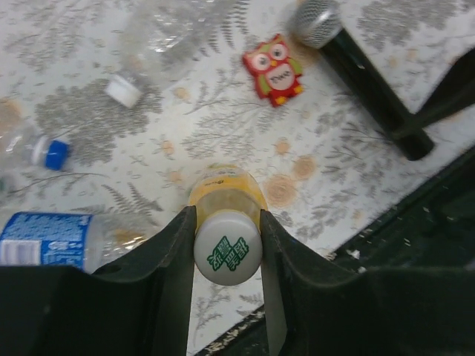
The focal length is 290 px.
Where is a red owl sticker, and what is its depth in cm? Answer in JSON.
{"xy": [276, 70], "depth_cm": 32.1}
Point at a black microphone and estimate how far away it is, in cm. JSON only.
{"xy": [315, 25], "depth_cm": 29.7}
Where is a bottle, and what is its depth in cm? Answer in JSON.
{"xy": [226, 196], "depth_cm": 16.0}
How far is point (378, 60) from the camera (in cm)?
36.1
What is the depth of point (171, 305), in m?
0.084
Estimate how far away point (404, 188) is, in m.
0.387
